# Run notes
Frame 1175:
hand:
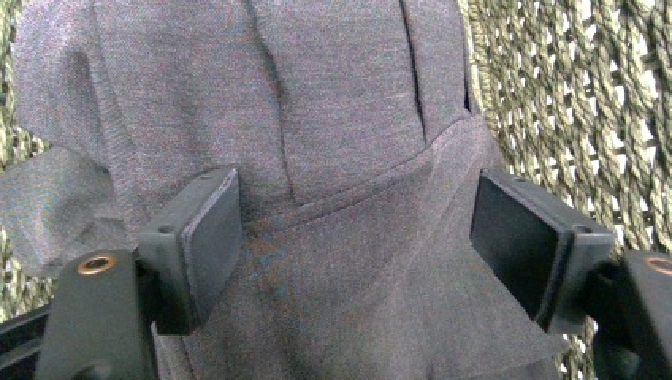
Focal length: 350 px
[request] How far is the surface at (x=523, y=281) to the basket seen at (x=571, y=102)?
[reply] Estimated: 10.0 cm.
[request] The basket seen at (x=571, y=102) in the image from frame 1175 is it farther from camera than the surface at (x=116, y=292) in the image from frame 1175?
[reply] yep
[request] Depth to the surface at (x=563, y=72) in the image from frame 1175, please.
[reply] Somewhere near 14.7 cm.
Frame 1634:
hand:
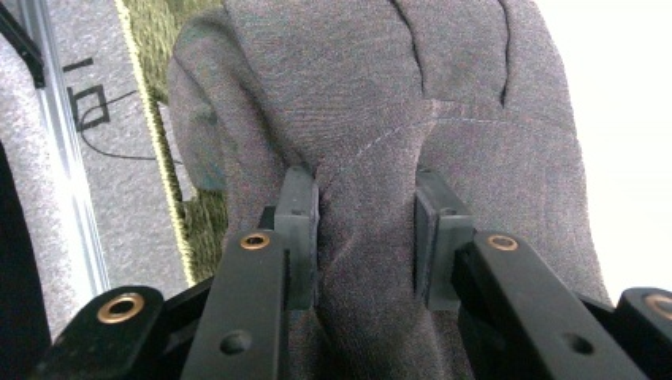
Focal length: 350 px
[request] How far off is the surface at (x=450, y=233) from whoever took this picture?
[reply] Its depth is about 8.4 cm.
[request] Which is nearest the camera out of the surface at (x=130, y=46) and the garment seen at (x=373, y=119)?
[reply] the garment seen at (x=373, y=119)
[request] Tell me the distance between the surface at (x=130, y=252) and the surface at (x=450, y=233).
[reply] About 114.4 cm.
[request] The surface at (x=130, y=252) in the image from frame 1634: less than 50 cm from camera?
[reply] nope
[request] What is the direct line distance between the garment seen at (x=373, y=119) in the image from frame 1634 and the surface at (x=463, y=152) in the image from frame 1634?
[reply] Looks like 3.5 cm.
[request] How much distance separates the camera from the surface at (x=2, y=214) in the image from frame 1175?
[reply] Depth: 14.1 cm.
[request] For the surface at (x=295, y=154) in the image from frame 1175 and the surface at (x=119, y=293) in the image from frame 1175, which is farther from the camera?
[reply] I'd go with the surface at (x=295, y=154) in the image from frame 1175.
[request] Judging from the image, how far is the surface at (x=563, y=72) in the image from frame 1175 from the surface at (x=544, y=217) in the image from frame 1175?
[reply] Best guess: 10.3 cm.
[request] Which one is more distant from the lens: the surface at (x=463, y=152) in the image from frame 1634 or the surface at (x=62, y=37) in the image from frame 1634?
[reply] The surface at (x=62, y=37) in the image from frame 1634 is the farther one.
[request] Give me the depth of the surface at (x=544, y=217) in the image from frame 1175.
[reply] Estimated at 7.8 cm.
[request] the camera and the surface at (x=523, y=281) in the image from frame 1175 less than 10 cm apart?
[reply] yep
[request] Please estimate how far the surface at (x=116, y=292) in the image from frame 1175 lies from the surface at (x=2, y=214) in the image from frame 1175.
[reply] Best guess: 12.7 cm.
